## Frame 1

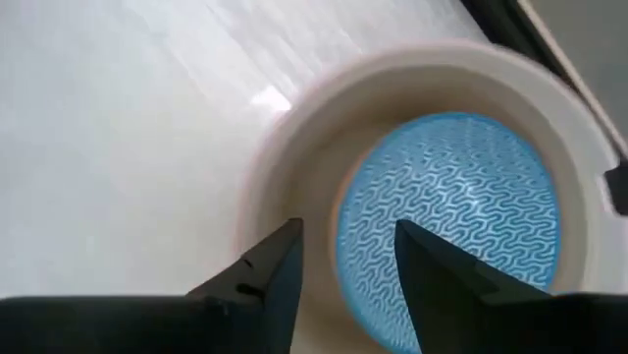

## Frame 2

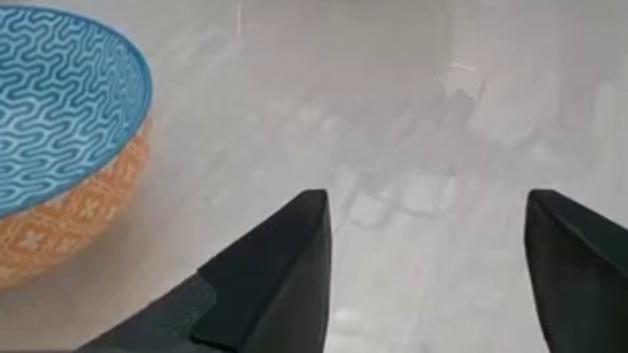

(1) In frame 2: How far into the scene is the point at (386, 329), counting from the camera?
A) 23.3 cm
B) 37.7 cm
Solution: A
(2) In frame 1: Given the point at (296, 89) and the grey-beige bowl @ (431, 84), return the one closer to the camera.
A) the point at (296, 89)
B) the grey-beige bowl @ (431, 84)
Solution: B
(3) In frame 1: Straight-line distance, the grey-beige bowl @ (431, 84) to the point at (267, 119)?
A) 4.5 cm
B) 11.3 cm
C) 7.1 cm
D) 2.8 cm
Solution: B
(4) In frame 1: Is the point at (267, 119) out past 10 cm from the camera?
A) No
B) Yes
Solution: B
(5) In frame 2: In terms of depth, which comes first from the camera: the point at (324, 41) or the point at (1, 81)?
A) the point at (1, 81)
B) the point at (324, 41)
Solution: A
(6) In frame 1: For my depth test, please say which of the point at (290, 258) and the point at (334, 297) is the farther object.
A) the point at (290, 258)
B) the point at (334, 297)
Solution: B
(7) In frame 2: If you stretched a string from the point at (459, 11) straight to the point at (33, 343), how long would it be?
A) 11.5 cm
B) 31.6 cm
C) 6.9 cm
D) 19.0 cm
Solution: B
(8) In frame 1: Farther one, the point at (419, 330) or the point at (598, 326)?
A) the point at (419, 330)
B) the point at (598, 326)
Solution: A
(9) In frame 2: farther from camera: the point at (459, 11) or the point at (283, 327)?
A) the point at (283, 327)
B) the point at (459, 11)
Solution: B
